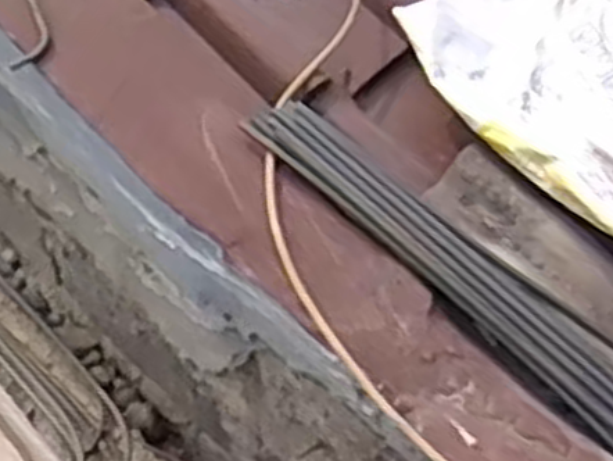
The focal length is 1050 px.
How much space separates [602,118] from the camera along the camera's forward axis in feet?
3.670

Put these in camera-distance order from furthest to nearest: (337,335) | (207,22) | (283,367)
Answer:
(207,22)
(283,367)
(337,335)

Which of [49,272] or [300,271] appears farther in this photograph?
[49,272]

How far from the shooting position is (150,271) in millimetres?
1169

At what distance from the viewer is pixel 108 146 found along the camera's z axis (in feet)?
3.374

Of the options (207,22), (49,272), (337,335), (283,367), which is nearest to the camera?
(337,335)

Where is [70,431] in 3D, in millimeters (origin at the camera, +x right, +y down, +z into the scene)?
(-304, 256, 1397)

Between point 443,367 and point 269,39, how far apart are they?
0.425 meters

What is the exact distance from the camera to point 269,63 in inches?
45.81

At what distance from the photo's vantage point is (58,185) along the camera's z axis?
49.46 inches

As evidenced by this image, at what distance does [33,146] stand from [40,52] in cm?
23.7

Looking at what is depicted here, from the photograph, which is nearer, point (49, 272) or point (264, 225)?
point (264, 225)

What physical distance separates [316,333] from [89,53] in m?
0.361

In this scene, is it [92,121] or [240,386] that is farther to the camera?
[240,386]

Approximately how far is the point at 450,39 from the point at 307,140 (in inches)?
8.74

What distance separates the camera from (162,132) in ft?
3.382

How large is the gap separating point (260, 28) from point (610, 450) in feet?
1.907

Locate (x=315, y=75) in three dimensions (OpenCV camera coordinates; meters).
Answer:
(0.010, -0.171, 1.154)

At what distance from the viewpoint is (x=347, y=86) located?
1.172m

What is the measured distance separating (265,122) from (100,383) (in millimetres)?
593

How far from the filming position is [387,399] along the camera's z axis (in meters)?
0.965

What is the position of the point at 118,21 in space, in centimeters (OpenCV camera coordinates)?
(-19.3, -21.4, 107.5)

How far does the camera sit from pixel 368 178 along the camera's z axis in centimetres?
103.7
